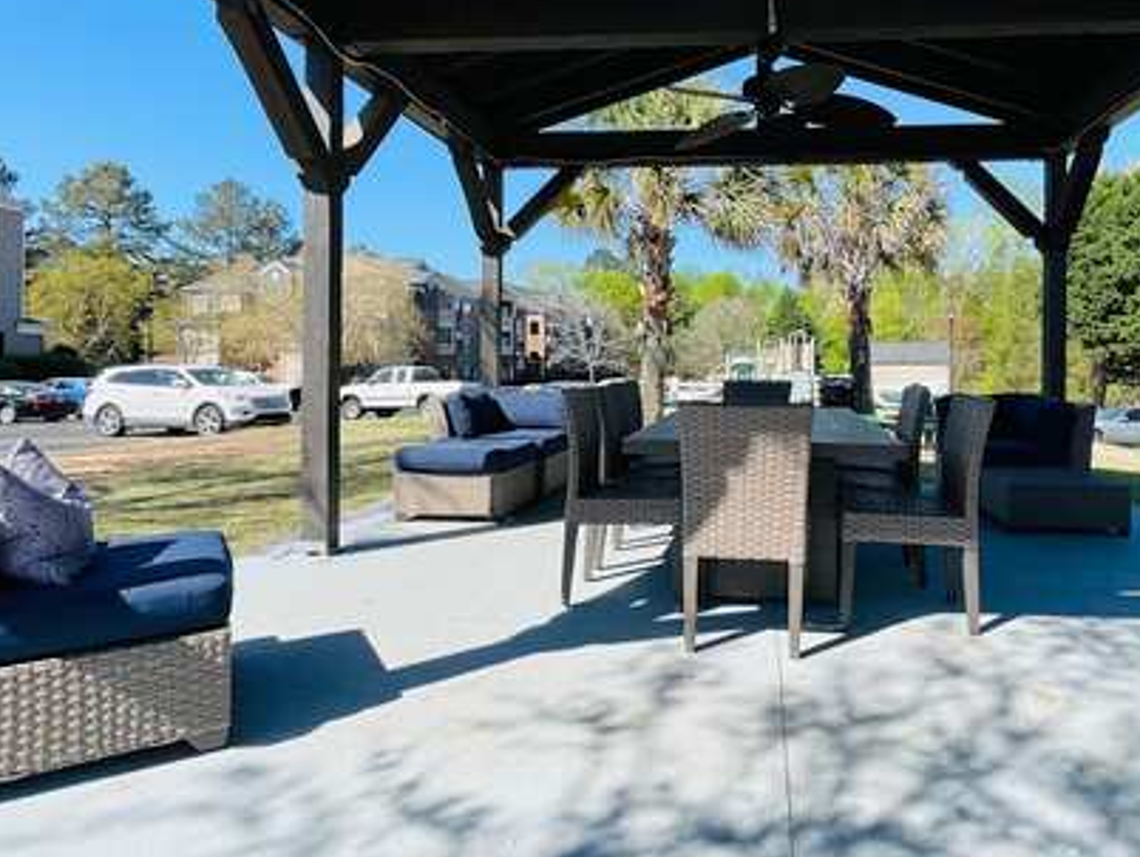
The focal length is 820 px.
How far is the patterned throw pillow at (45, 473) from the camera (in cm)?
251.9
